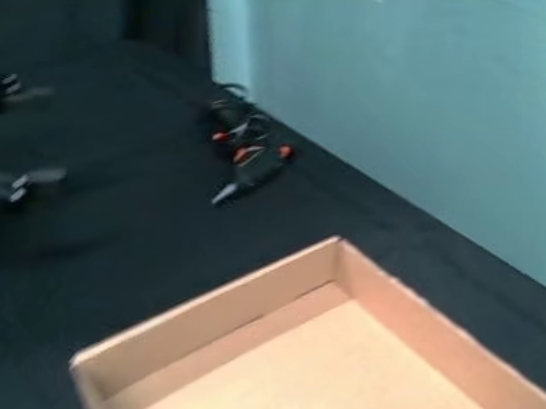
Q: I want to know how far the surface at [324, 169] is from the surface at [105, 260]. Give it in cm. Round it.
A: Around 24cm, point to point.
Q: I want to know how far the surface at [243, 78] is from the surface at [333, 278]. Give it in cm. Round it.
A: Around 83cm, point to point.
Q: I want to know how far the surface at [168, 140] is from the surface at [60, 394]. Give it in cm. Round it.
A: Around 33cm, point to point.
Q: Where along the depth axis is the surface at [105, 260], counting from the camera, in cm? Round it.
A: I'd estimate 43cm.
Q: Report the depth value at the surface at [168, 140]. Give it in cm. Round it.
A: 59cm, roughly.
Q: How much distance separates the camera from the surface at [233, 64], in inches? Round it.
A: The depth is 46in.
